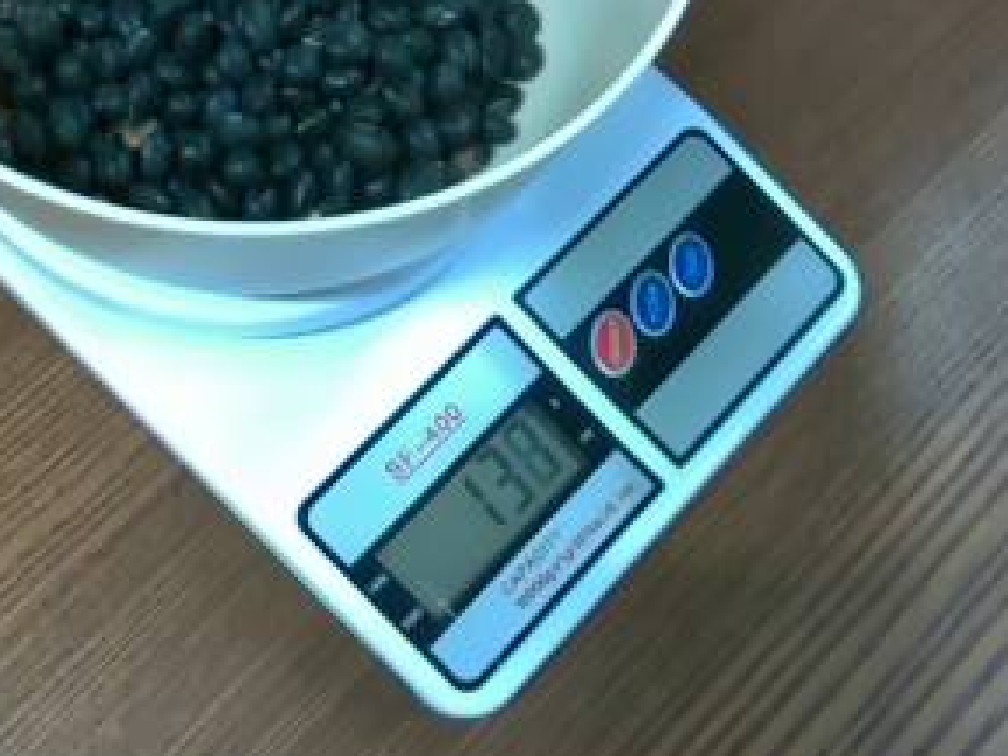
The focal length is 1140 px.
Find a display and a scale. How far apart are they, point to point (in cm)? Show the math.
Display: pixel (512, 481), depth ≈ 25.8 cm
Scale: pixel (460, 425), depth ≈ 25.8 cm
Gap in the image plane ≈ 1.7 cm
Depth gap = 25.8 - 25.8 = 0.0 cm
Straight-line distance = √(gap in the image plane² + depth gap²) = √(1.7² + 0.0²) = 1.7 cm
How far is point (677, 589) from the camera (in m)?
0.276
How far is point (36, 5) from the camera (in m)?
0.240
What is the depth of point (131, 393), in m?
0.254
